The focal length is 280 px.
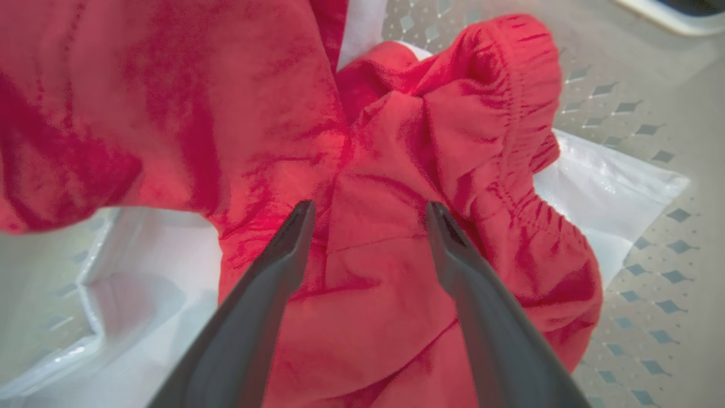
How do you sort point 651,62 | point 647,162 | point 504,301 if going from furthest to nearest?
point 647,162
point 651,62
point 504,301

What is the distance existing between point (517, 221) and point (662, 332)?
0.270ft

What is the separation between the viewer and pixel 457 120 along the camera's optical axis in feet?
0.320

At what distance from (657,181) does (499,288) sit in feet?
0.376

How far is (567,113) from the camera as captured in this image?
0.127 metres

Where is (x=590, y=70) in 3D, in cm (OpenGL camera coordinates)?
(8.9, 4.9, -10.5)

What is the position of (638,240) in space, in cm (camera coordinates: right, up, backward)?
(13.1, -2.2, -12.6)

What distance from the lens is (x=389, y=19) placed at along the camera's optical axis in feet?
0.383

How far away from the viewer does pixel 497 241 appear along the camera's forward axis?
10.4cm

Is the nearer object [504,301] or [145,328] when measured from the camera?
[504,301]

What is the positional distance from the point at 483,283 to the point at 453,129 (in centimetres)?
5.4

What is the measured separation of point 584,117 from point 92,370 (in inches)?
8.83

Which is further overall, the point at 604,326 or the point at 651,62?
the point at 604,326

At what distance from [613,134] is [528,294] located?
0.271 ft

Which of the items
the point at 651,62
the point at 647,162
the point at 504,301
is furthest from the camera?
the point at 647,162

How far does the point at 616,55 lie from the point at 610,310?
0.386 feet

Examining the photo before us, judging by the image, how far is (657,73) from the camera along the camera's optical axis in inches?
3.65

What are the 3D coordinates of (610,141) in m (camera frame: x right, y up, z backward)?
(0.114, 0.024, -0.124)

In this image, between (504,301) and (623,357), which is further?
(623,357)

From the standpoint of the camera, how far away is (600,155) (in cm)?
13.0

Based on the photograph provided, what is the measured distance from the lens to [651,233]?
4.83 inches

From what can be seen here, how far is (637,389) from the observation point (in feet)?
0.356

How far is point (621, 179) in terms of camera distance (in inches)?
5.04
